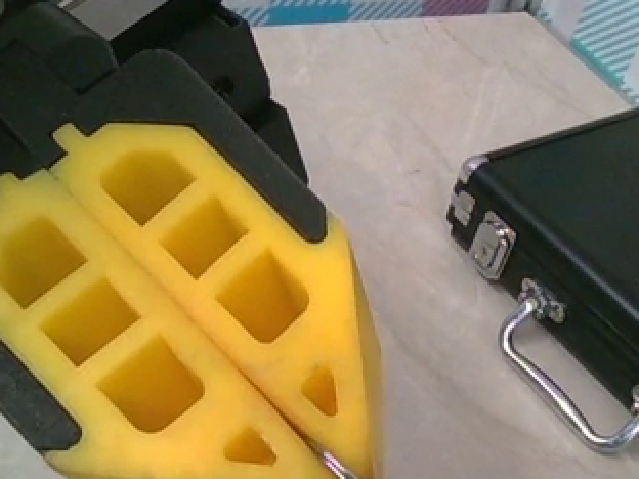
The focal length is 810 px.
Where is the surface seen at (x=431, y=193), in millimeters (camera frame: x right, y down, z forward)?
(83, -33, 594)

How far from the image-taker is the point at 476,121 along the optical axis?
67.8cm

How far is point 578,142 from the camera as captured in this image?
552 millimetres

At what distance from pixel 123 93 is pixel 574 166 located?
1.483 feet

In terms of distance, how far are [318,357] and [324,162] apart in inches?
19.78

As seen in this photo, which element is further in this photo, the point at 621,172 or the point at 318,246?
the point at 621,172

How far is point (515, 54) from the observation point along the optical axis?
78.3 centimetres

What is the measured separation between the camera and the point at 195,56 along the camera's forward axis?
0.16 meters

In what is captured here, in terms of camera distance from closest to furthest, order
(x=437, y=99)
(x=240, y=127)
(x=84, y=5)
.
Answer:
(x=240, y=127) < (x=84, y=5) < (x=437, y=99)

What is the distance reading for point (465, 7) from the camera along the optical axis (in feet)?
2.98

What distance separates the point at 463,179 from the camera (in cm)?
51.9

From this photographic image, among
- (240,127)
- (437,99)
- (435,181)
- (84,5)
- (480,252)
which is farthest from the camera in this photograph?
(437,99)

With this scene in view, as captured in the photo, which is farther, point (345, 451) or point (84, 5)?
point (84, 5)

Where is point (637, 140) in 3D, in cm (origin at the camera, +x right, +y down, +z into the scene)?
(22.7, -7.1, 56.7)

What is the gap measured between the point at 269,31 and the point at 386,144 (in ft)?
0.58

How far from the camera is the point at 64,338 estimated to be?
0.11 meters

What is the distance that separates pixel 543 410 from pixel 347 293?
37.7 cm

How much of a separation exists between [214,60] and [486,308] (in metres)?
0.38

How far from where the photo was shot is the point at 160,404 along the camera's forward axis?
0.11 meters

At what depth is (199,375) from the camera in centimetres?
10.4

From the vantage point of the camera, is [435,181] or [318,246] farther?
[435,181]

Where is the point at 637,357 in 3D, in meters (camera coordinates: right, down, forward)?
(0.179, 0.066, 0.435)
